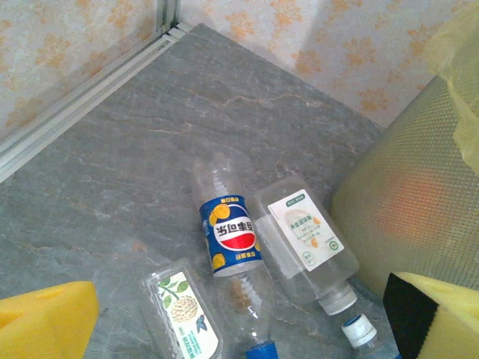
Someone behind the camera has a finger on the white-labelled bottle at x=302, y=235. Should I tell them to slide it left or right to reach the Pepsi-labelled bottle at x=228, y=235?
A. right
B. left

B

If we keep only the pixel columns to the left of the white-labelled bottle at x=302, y=235's center, is the Pepsi-labelled bottle at x=228, y=235's center kept?
A. yes
B. no

A

